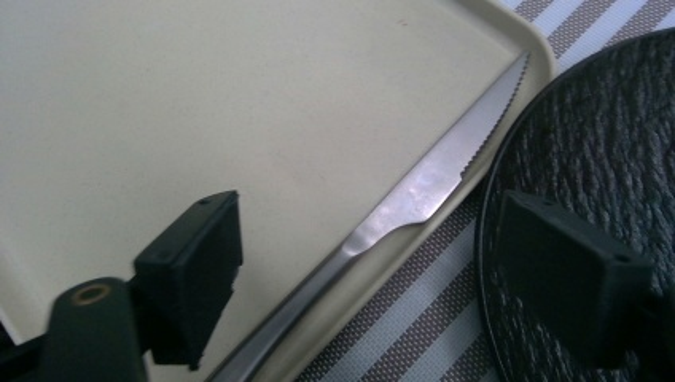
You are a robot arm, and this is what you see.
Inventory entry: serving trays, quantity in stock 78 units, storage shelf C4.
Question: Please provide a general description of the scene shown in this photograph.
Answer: A metal knife with a partly serrated blade lies diagonally along the edge of a cream-coloured tray. To the right is a round, black, textured item, and a grey and white striped surface is visible beneath. The dark fingers of a gripper appear in the lower part of the view.

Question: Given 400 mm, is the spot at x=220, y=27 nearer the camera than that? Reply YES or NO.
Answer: YES

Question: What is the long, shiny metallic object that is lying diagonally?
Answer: A knife

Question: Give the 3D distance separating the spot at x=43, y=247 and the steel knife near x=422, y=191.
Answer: 191 mm

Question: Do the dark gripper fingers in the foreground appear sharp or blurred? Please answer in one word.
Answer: Blurred

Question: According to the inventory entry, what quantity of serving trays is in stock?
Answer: 78 units

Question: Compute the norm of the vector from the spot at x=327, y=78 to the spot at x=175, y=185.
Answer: 95 mm

